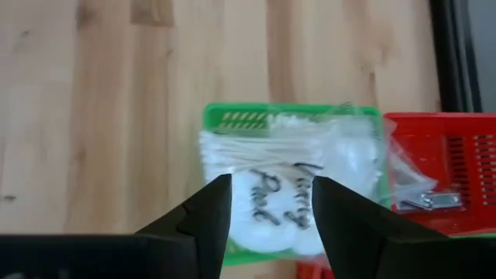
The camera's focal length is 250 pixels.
- the green bin near (x=232, y=117) depth from viewpoint: 18.9 centimetres.
- the green bin near (x=232, y=117) horizontal side vs hand: Left.
- tool tip to the red bin near (x=454, y=167) along axis: 16.9 centimetres.
- the green bin near (x=232, y=117) above/below tool axis (wrist cam): Up by 0.5 centimetres.
- lateral correction for the red bin near (x=454, y=167): Right by 23.2 centimetres.
